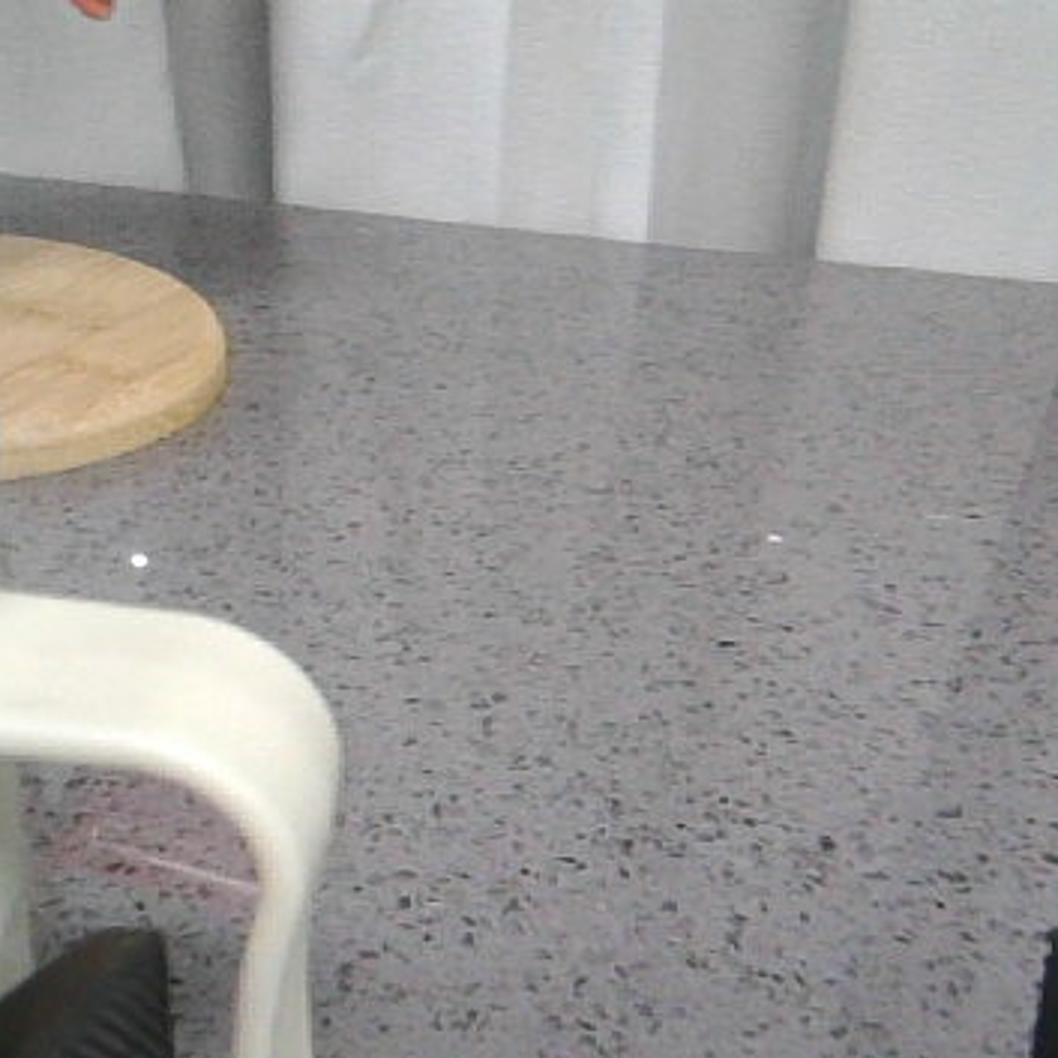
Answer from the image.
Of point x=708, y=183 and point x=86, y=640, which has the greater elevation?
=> Point x=86, y=640
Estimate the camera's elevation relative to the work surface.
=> 14.6 centimeters
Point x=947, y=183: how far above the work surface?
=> 3.0 centimeters
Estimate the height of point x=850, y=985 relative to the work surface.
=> 0.0 centimeters
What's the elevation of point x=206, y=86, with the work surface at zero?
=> 3.0 centimeters
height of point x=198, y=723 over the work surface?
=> 8.3 centimeters
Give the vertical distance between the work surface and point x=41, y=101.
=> 2.2 centimeters
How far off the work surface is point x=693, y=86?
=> 4.8 centimeters
